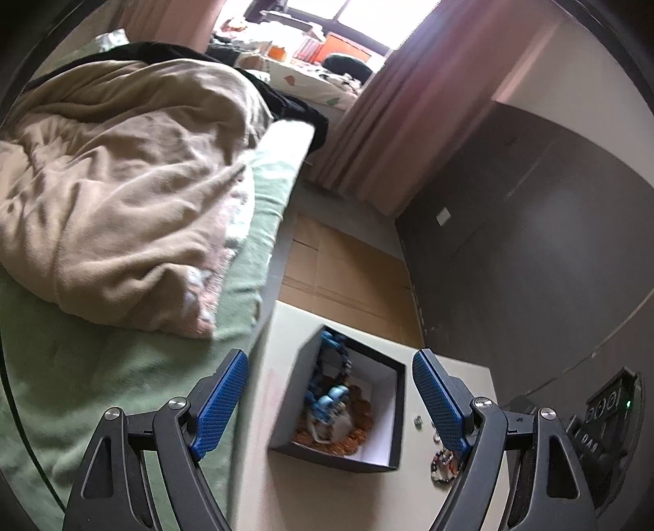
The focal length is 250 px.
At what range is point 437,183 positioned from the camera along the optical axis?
1.377m

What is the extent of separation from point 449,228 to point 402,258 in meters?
0.376

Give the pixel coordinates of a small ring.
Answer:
[417,420]

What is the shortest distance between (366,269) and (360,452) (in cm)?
104.3

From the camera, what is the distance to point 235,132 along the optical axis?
372 mm

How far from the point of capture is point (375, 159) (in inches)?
53.29

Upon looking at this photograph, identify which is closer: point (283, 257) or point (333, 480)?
point (333, 480)

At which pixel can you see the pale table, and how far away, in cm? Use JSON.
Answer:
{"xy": [285, 490], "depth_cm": 16.1}

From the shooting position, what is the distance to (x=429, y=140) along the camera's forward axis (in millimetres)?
1223

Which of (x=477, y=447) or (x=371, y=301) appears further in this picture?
(x=371, y=301)

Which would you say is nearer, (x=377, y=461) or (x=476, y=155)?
(x=377, y=461)

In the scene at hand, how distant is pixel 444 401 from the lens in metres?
0.079

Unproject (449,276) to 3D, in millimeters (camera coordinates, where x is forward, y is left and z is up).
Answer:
(1081, -561, 33)

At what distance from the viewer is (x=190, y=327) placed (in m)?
0.206

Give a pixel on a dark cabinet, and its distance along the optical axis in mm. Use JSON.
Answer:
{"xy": [531, 266], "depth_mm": 681}

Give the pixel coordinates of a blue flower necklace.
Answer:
(331, 398)

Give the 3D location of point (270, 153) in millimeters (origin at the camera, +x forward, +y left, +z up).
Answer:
(563, 148, 330)

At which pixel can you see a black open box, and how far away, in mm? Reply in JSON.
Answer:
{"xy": [393, 413], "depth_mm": 216}

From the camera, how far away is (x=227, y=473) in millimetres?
155

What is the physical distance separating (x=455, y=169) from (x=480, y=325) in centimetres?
95.5

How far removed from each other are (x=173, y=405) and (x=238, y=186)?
0.372 meters

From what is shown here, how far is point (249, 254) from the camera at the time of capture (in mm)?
333
